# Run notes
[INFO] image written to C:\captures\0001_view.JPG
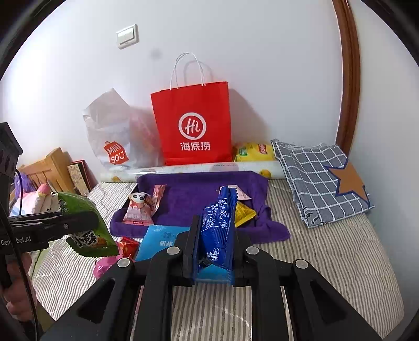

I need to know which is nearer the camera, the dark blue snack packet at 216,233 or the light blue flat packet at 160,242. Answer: The dark blue snack packet
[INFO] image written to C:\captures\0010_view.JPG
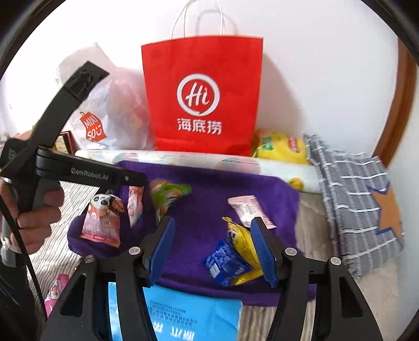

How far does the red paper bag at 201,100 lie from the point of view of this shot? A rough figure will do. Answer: 27 cm
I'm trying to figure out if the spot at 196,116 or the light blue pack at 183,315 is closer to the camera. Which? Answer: The light blue pack at 183,315
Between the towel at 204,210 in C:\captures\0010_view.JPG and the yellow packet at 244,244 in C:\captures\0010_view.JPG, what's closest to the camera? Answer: The yellow packet
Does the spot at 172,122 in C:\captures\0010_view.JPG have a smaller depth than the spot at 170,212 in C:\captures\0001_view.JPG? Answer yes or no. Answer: Yes
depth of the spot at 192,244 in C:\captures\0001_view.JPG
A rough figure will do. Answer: 8 cm
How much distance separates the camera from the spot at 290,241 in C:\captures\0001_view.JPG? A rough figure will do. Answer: 28 cm
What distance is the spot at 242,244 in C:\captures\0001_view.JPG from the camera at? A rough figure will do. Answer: 8 cm
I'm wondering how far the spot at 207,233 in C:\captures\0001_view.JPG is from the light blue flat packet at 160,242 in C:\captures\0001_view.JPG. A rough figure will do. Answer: 19 cm
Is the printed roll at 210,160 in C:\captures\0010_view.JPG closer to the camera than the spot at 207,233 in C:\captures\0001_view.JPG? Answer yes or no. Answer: No
